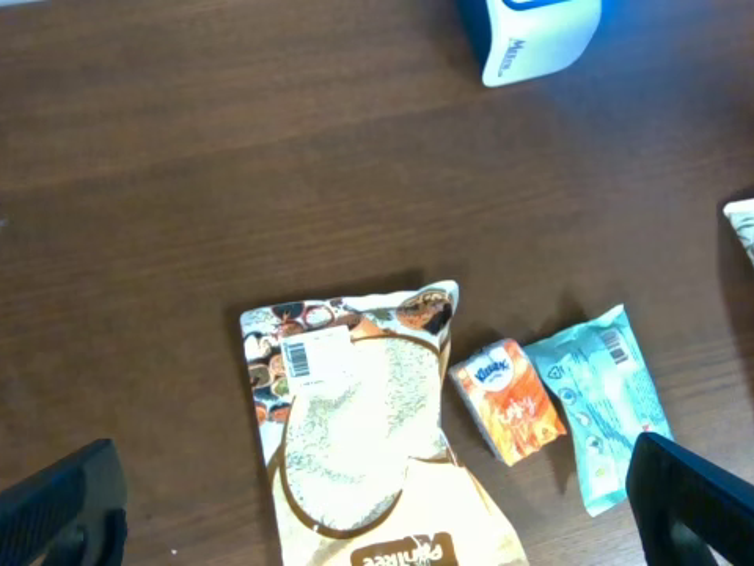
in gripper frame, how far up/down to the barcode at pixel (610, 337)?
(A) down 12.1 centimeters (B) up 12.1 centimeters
A
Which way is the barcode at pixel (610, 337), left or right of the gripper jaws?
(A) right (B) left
A
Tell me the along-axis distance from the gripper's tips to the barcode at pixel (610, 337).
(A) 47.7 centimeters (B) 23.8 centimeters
B
